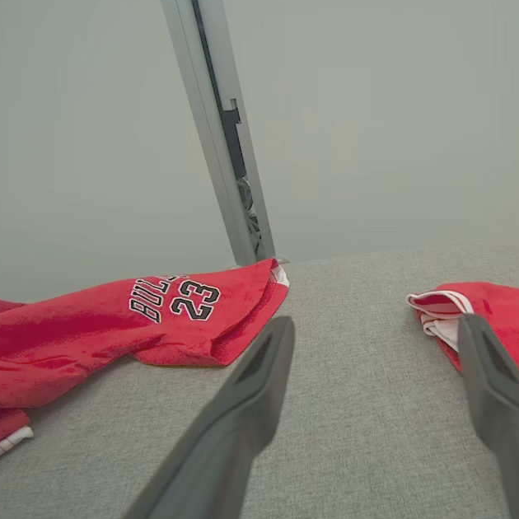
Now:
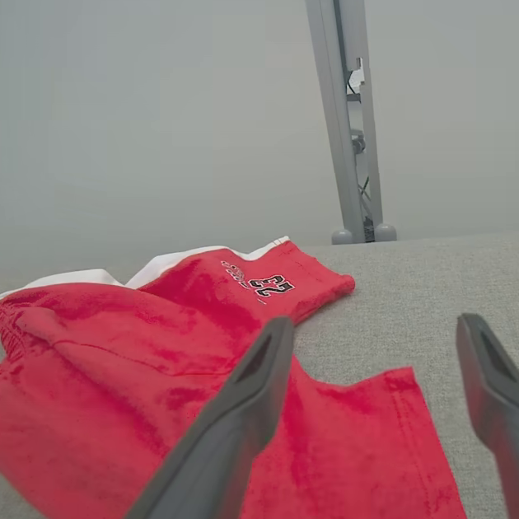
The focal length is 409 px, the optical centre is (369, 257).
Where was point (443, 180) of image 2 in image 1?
[330, 212]
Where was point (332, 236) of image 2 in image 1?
hidden
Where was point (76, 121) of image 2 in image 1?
out of view
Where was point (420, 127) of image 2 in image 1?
[301, 161]
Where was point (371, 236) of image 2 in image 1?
hidden
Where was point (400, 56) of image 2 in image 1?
[275, 95]
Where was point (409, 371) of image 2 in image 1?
hidden
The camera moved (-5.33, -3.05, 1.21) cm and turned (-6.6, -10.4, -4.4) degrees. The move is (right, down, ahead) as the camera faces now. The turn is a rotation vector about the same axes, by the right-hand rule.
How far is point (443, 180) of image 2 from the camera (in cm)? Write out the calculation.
Same point in image 1: (330, 212)
Lens distortion: small
Corrected for the turn = (330, 212) rotated by (6.6, 10.4, 4.4) degrees = (410, 163)
Parallax in x = 410 − 443 = -33 px
Pixels from centre = 410 − 369 = 41 px
Depth = (focal length × move right − pixels from centre × move ahead) / parallax = (409 × (-5.33) − 41 × 1.21) / (-33) = (-2179.97 − 49.61) / (-33) = -2229.58 / (-33) = 67.6 cm
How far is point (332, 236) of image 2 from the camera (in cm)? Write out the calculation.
Same point in image 1: hidden, so can't triangulate
Estimated depth ≈ 72.7 cm
